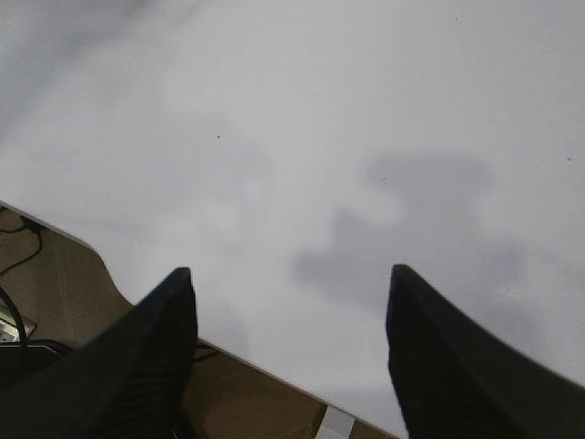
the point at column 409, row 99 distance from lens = 0.425 m
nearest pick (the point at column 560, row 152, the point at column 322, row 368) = the point at column 322, row 368
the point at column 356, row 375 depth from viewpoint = 0.312 m
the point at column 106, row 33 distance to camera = 0.430 m
